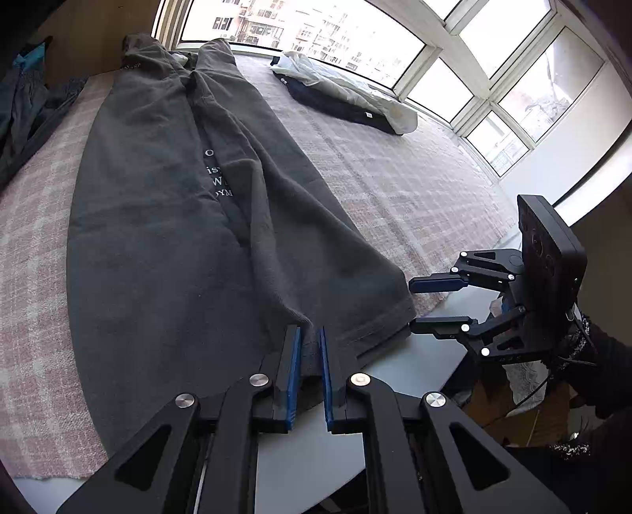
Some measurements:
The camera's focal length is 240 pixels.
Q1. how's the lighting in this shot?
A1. bright daylight, with the windows blown out

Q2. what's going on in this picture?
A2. a gripper is pointed at a dark grey piece of fabric laid out on a pink and white checked cover, with a second gripper off to the right and big windows behind.

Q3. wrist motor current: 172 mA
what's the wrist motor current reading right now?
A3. the wrist motor current is 172 mA.

Q4. Is point x=192, y=280 or is point x=456, y=355 the farther one from the camera?
A4. Point x=456, y=355.

Q5. Which one is deeper in the image, point x=347, y=414 or point x=359, y=210?
A5. Point x=359, y=210.

Q6. Work out how far point x=504, y=186 is from the camera's viewpoint. (Unit: inches)
A6. Roughly 43.8in.

Q7. Check which of the dark grey garment at x=178, y=237 and the pink checked blanket at x=395, y=178 is farther from the camera.
A7. The pink checked blanket.

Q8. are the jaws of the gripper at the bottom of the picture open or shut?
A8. they're slightly open, with a small gap between the tips.

